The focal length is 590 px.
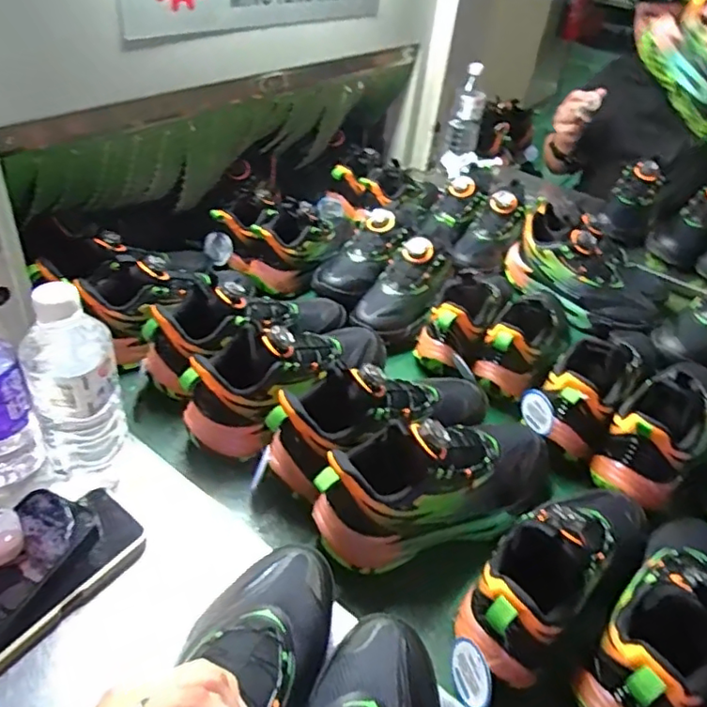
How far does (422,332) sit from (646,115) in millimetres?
890

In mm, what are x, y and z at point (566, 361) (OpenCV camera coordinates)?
(250, 6, 687)

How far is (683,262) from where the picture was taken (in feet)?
3.215

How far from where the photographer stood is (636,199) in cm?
104.2

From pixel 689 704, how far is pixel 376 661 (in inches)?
8.58

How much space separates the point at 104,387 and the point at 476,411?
38.7 centimetres

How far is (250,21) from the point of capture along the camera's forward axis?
0.711m

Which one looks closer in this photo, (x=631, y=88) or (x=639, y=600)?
(x=639, y=600)

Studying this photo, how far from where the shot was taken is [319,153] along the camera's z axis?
101.5 centimetres

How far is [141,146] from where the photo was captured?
27.42 inches

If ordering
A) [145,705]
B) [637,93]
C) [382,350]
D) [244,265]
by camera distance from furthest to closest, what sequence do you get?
1. [637,93]
2. [244,265]
3. [382,350]
4. [145,705]

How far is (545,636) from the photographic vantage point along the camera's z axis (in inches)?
17.91

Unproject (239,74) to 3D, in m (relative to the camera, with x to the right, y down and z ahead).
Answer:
(-0.151, -0.373, 0.751)

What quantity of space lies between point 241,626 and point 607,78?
4.341ft

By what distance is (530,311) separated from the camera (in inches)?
28.07

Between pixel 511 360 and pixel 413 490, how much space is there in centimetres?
28.2

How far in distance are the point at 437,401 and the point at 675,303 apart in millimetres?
531

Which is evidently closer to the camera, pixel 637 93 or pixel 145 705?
pixel 145 705

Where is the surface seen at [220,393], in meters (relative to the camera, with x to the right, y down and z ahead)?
(-0.134, 0.038, 0.599)

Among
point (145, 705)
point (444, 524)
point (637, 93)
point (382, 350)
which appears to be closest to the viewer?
point (145, 705)

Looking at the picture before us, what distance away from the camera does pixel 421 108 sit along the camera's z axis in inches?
44.16

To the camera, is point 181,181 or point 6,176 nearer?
point 6,176

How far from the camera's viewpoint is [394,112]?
3.749 ft
